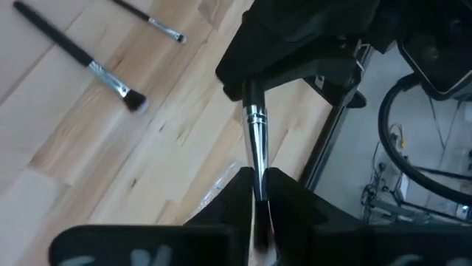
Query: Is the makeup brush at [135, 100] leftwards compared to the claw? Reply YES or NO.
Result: YES.
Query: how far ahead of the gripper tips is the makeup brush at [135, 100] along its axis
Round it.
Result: 18 centimeters.
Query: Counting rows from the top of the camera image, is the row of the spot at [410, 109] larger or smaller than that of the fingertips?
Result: Smaller.
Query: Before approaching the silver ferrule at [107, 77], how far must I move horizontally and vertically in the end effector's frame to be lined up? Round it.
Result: 15 centimeters to the left, then 2 centimeters up.
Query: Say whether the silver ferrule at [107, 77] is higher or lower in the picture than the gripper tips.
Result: Higher.
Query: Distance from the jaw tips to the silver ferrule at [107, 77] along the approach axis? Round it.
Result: 17 centimeters.
